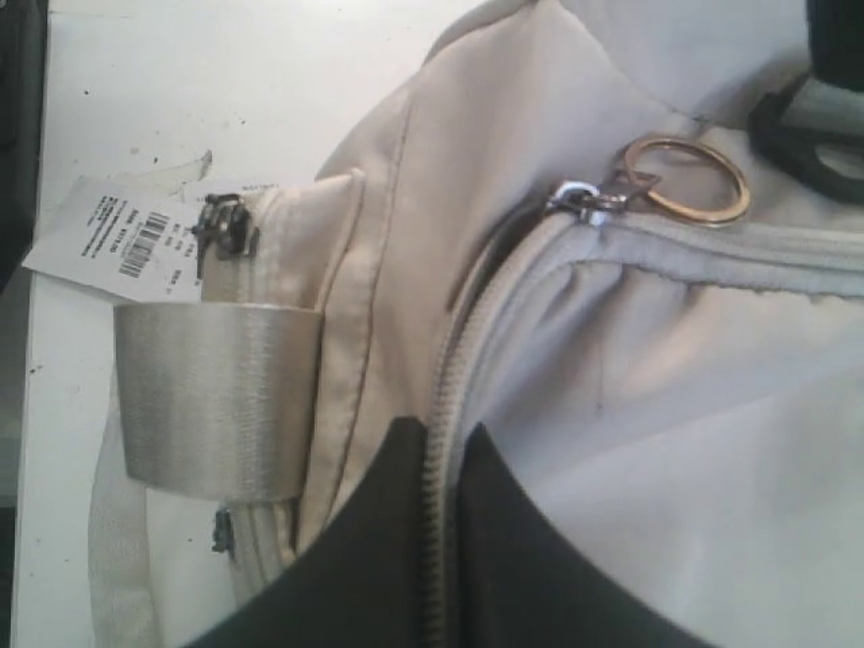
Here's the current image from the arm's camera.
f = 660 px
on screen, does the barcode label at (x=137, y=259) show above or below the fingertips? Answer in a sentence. In the 2D image, the barcode label at (x=137, y=259) is above the fingertips.
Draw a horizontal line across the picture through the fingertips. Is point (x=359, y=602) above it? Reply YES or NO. NO.
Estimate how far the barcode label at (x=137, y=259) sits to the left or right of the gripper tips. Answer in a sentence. It's 4.8 inches to the left.
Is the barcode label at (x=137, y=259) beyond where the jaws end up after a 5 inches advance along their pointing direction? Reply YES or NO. YES.
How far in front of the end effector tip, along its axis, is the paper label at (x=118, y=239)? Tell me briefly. Still 6.7 inches.
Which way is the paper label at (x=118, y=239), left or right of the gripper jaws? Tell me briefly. Confirmed: left.
